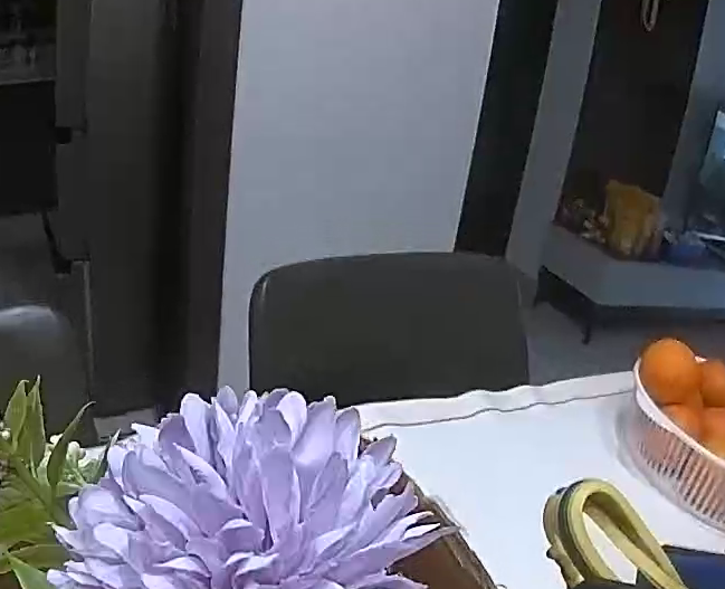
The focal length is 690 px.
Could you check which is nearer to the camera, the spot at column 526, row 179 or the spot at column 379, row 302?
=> spot at column 379, row 302
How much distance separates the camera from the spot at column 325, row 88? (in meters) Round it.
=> 1.4
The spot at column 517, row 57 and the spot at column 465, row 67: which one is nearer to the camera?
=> spot at column 465, row 67
